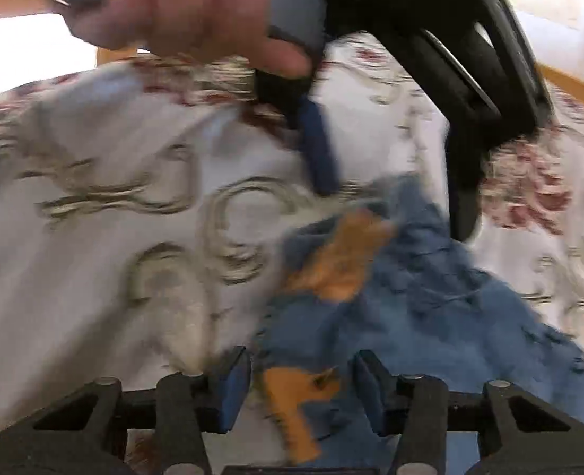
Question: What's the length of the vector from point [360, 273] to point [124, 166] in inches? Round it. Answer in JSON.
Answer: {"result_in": 5}

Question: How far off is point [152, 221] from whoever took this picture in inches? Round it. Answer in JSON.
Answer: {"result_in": 6}

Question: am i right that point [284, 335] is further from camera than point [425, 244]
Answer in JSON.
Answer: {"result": false}

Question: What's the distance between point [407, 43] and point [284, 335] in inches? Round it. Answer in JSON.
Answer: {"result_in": 5}

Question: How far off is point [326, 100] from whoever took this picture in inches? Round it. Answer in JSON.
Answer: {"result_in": 11}

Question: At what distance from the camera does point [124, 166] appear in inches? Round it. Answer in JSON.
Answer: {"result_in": 6}

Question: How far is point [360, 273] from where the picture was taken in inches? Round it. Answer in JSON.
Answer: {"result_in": 8}

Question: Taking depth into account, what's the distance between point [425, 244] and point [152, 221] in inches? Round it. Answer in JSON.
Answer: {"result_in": 6}

